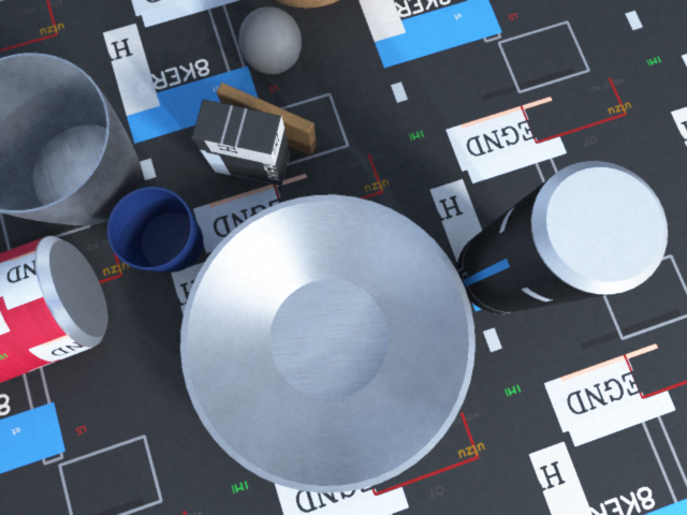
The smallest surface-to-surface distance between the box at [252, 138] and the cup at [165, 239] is 0.03 m.
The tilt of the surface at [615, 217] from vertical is 90 deg.
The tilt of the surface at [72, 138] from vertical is 90 deg.
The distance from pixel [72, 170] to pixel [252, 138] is 0.13 m.
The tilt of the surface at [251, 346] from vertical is 47 deg.
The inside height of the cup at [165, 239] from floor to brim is 0.04 m.
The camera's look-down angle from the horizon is 80 deg.
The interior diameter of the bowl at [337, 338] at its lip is 0.15 m.
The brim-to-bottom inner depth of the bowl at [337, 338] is 0.04 m.
